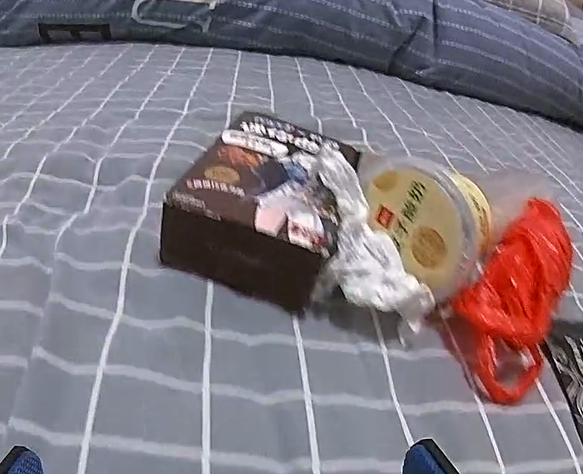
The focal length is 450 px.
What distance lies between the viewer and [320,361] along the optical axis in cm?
22.4

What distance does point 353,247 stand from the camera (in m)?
0.244

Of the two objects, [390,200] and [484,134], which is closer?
[390,200]

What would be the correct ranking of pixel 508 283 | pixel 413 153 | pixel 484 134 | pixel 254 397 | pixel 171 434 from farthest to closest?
pixel 484 134, pixel 413 153, pixel 508 283, pixel 254 397, pixel 171 434

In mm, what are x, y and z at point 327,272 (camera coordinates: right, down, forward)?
(19, 18, 239)

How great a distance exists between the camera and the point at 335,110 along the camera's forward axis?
1.864ft

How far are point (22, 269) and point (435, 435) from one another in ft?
0.806

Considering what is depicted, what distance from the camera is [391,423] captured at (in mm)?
197

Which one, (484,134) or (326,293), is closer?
(326,293)

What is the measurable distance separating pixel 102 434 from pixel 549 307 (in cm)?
25.0

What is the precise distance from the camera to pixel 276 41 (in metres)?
0.773

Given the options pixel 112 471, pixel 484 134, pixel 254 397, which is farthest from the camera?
pixel 484 134

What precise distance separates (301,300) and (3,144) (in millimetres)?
335

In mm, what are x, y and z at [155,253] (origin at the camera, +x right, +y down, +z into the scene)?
(-81, 9, 259)

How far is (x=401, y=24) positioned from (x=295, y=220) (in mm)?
676

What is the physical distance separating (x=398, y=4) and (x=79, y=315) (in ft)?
2.551

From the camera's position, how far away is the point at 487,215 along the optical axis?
276 mm

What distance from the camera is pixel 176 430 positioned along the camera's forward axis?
0.553 ft

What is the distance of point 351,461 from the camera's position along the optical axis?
0.569 feet

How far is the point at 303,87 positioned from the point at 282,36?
0.194 m

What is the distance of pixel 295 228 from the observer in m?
0.231

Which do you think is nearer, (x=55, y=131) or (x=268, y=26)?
(x=55, y=131)

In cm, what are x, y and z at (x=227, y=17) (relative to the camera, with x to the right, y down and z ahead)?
(-9.9, -40.2, 74.2)
